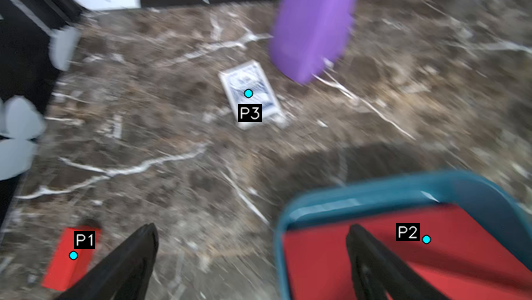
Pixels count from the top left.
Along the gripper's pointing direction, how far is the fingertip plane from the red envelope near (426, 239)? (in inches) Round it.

3 inches

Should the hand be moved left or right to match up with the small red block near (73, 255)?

Left

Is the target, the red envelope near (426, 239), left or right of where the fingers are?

Right

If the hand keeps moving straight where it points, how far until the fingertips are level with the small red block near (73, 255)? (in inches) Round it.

3 inches

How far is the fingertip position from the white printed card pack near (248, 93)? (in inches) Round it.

9 inches

